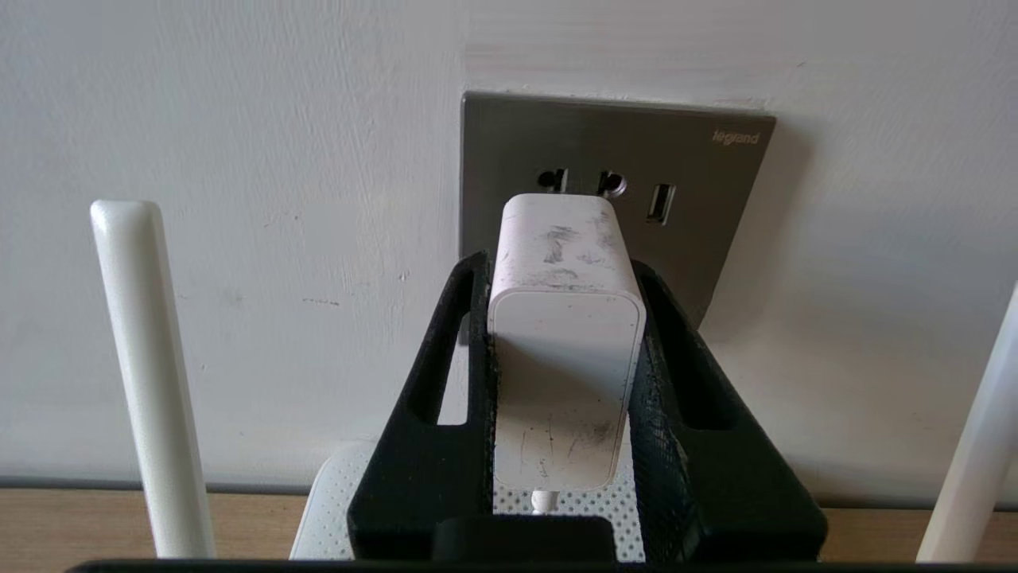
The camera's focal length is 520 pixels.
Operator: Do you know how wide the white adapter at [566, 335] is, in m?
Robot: Looks like 0.03 metres.
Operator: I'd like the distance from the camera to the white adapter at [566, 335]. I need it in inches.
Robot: 4 inches or so.
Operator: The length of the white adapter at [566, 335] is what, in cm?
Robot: About 7 centimetres, I think.
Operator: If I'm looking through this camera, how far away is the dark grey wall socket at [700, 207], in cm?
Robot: Roughly 16 centimetres from the viewpoint.
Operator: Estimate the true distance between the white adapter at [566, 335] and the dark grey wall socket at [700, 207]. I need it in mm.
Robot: Around 84 millimetres, point to point.
